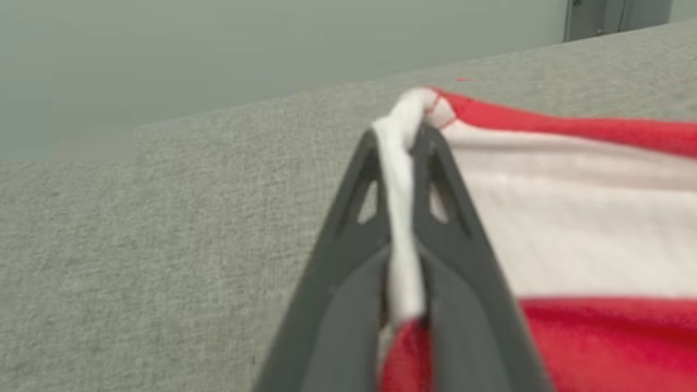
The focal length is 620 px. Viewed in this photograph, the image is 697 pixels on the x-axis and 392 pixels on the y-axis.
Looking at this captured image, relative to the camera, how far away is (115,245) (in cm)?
19.0

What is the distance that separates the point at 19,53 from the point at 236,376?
17.34 inches

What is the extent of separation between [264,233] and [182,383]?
0.155 ft

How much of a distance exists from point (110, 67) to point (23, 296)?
37.3 cm

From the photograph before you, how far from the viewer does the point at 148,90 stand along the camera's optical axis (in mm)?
531

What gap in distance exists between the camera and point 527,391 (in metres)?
0.066

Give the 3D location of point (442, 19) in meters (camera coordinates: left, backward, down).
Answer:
(-0.082, -0.515, -0.153)

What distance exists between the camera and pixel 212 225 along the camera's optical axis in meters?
0.190

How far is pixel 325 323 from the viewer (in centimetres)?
7.3

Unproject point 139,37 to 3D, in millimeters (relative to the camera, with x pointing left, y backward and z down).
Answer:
(168, -493, -129)

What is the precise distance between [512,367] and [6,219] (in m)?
0.188

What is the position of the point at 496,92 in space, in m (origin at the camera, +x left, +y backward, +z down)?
(-0.056, -0.227, -0.039)

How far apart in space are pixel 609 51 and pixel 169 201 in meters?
0.179

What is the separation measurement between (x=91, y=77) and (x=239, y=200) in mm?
381

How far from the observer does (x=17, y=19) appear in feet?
1.537

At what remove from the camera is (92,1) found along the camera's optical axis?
1.529ft

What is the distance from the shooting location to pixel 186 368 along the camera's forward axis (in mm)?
157

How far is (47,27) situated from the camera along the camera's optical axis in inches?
18.75
